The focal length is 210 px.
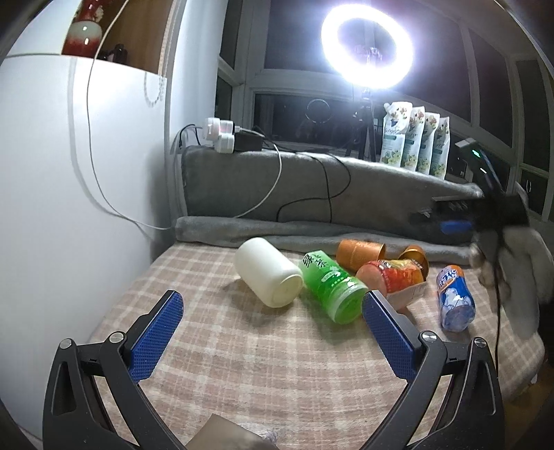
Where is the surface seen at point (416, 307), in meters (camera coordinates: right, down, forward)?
(0.219, 0.118, 0.260)

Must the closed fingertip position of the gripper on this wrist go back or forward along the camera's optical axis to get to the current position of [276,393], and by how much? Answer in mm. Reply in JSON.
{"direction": "forward", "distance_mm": 24}

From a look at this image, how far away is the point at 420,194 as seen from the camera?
37.1 cm

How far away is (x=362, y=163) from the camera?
376mm

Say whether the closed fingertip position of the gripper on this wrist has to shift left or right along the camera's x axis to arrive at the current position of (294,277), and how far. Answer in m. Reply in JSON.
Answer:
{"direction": "right", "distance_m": 0.023}

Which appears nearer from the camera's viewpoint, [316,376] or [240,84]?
[316,376]

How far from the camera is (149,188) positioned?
365 millimetres

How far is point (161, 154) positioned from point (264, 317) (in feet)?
1.236

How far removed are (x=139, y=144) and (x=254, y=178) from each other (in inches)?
9.20

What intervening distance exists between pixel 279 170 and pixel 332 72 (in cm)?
86.2

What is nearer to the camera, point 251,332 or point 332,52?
point 251,332

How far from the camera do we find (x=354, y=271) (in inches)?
13.26

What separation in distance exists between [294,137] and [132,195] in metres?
0.886

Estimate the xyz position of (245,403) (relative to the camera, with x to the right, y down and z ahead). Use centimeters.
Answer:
(-2.6, 15.2, 14.2)

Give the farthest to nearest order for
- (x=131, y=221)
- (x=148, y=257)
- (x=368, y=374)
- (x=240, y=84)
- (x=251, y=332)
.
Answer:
1. (x=240, y=84)
2. (x=148, y=257)
3. (x=131, y=221)
4. (x=251, y=332)
5. (x=368, y=374)

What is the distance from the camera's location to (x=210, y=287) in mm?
290

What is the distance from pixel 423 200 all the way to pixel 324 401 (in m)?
0.420

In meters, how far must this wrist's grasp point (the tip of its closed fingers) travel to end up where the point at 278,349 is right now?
0.119

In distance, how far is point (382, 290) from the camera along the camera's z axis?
0.220m

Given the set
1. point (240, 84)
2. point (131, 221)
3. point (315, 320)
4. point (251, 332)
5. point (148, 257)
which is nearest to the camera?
point (251, 332)

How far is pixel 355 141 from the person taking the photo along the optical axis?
1.416 feet

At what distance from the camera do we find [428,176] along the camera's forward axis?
37.3 cm

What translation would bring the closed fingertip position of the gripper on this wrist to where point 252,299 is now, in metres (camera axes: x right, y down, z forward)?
(-0.029, 0.058, 0.146)

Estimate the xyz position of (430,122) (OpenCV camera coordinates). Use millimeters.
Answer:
(453, -317, 434)

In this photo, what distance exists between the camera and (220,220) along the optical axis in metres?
0.399
